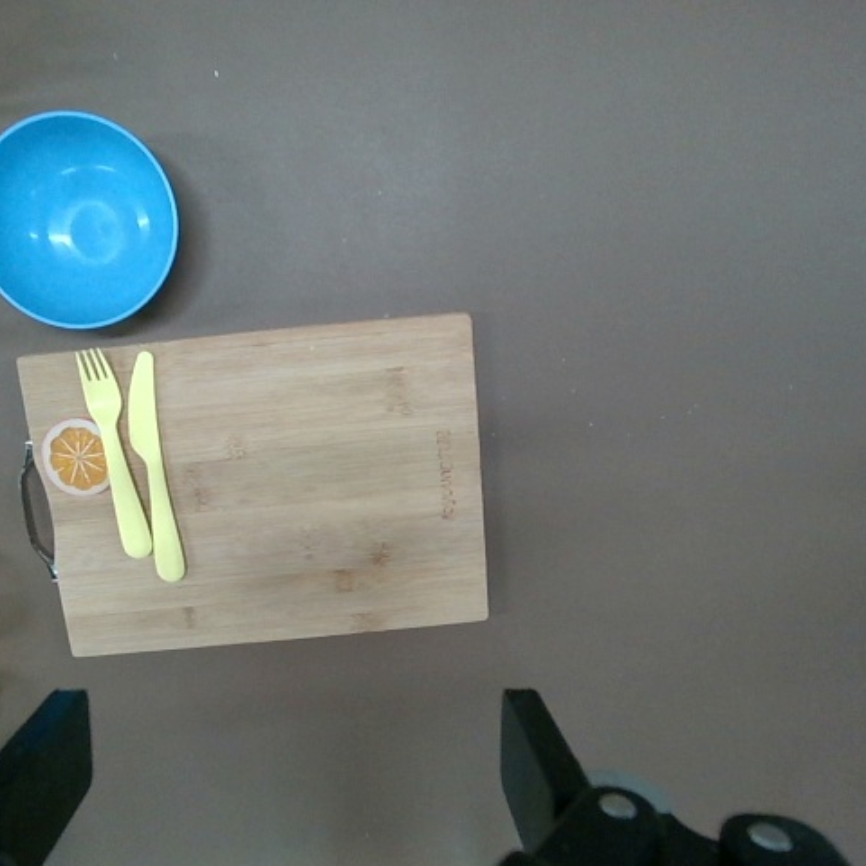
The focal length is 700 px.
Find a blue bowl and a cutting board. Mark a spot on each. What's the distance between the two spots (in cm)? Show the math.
Blue bowl: at (73, 221), depth ~ 48.4 cm
Cutting board: at (322, 446), depth ~ 51.7 cm
Difference across the image ~ 23.3 cm
Depth difference = 51.7 - 48.4 = 3.3 cm
Total distance = sqrt(difference across the image**2 + depth difference**2) = sqrt(23.3**2 + 3.3**2) = 23.5 cm
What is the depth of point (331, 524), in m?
0.528
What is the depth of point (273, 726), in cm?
57.5
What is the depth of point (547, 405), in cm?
52.7
